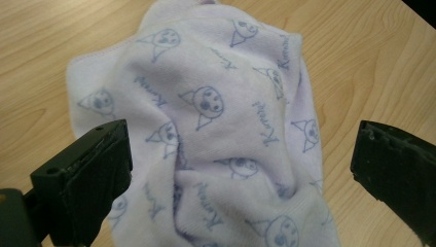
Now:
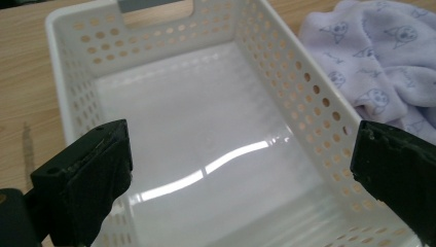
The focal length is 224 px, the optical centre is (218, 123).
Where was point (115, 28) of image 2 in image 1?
out of view
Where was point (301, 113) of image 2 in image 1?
out of view
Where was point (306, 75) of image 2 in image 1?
out of view
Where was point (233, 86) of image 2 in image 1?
out of view
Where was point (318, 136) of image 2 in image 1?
out of view
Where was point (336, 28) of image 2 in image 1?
[97, 102]
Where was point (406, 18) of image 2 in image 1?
[204, 69]
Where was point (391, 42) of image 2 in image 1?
[192, 116]
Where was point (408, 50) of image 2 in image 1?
[215, 135]
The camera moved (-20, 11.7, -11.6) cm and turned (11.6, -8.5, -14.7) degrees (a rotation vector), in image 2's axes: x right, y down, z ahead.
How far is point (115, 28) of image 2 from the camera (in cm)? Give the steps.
Same point in image 1: out of view, so can't triangulate
Depth ≈ 23.5 cm
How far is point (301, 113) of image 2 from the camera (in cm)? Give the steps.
Same point in image 1: out of view, so can't triangulate
Depth ≈ 23.4 cm
